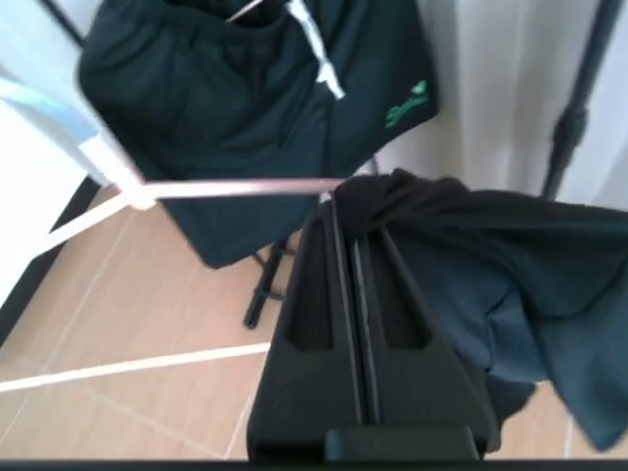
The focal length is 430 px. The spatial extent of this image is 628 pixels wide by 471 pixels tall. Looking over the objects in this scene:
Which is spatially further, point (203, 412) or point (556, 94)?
point (203, 412)

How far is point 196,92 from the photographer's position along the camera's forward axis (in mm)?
511

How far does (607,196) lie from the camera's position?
0.925m

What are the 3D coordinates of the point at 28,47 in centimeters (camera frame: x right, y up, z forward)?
(-70.0, 45.9, 100.6)

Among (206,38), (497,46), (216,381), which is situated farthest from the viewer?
(216,381)

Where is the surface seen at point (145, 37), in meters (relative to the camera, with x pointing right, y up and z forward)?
(-0.184, 0.217, 0.454)

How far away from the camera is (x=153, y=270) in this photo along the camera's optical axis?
1.554 metres

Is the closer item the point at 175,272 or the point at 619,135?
the point at 619,135

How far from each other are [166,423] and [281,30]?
1.158 metres

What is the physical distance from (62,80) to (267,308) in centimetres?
88.8

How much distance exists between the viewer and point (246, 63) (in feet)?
1.697

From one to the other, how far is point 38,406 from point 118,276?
1.624ft

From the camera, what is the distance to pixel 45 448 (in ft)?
4.244

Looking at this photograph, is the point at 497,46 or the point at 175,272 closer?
the point at 497,46

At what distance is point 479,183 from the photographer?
1.022 m

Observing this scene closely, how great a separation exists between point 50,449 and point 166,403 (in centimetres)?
40.5

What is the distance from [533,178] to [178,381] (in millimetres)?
1134

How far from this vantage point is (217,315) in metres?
1.391

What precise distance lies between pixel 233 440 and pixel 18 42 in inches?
46.02

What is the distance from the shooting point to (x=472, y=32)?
64.3 cm

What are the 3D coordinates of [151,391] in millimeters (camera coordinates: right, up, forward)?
(-511, -490, 1302)

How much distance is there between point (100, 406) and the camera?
132.0cm

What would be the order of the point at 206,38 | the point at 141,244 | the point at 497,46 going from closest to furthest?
the point at 206,38, the point at 497,46, the point at 141,244
